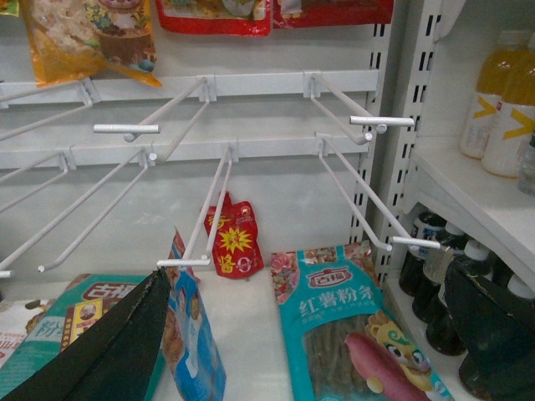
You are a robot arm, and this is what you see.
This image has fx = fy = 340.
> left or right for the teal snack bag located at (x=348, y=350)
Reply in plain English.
The teal snack bag located at (x=348, y=350)? right.
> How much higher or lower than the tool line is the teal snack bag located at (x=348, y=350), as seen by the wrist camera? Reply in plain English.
Nudge it 33.1 centimetres down.
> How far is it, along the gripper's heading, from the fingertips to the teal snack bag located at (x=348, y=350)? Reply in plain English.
About 22.1 centimetres, forward only.
